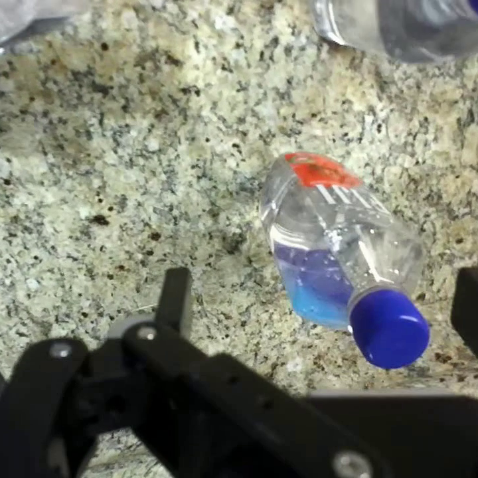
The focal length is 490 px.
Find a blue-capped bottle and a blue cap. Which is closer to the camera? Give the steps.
Blue-capped bottle: at (348, 253), depth ≈ 24.2 cm
Blue cap: at (389, 326), depth ≈ 20.2 cm
Compare the depths: 20.2 < 24.2
Answer: blue cap
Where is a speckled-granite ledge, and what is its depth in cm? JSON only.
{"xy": [70, 163], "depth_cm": 33.8}
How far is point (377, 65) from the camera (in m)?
0.331
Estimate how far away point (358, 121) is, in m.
0.346
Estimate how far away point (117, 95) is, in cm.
32.1
